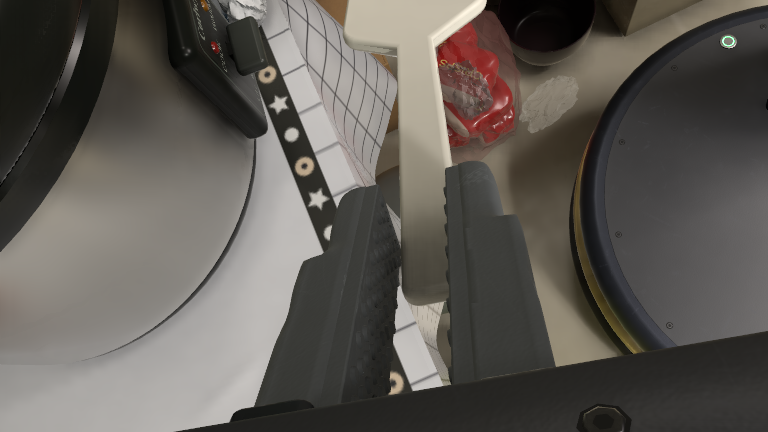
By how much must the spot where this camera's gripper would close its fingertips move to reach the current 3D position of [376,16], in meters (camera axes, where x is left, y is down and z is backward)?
(0.013, -0.080, -0.101)

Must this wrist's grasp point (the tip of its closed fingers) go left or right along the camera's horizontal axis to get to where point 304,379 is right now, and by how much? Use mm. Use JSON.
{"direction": "left", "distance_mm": 21}

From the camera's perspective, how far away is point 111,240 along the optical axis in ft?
0.981

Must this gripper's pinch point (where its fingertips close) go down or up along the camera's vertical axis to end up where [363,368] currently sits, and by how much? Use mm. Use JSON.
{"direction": "down", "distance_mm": 26}

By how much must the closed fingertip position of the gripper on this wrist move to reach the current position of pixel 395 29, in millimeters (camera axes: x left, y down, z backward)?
(5, -70, -87)

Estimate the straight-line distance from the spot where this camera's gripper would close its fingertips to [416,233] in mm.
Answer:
7

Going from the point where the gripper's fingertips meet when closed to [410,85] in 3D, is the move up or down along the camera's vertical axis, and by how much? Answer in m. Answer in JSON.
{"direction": "up", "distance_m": 0.042}

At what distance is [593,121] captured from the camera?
1.142m

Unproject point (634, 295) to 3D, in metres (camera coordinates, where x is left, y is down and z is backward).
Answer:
(-0.324, 0.103, -0.814)

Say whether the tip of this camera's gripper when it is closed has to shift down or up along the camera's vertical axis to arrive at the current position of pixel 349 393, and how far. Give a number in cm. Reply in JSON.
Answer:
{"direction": "down", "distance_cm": 2.8}

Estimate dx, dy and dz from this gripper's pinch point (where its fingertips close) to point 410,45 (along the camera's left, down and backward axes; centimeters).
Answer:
(0.0, -6.1, -7.4)

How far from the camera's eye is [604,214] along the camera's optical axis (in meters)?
0.847

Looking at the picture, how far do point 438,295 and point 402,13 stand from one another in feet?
0.476

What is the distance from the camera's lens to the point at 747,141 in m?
0.834

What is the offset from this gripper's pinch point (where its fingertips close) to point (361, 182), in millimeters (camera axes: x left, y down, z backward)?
(25, -22, -281)

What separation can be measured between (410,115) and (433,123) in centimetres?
1.0

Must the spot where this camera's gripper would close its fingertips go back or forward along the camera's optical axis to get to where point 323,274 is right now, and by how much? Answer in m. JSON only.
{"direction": "back", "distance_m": 0.035}

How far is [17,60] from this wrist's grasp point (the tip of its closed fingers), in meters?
0.153

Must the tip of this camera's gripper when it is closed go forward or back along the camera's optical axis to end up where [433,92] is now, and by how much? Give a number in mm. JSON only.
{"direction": "forward", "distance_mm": 47}
